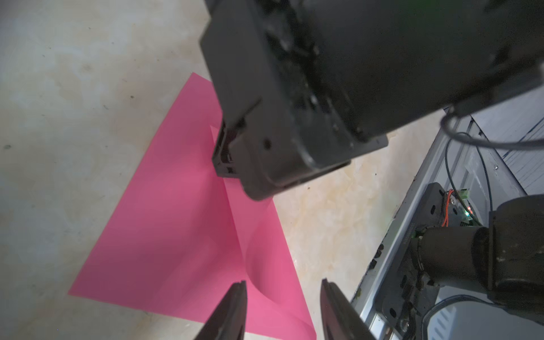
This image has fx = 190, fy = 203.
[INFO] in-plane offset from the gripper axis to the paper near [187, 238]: Left 2.8 inches; down 0.9 inches.
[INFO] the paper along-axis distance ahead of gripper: 2.1 inches.
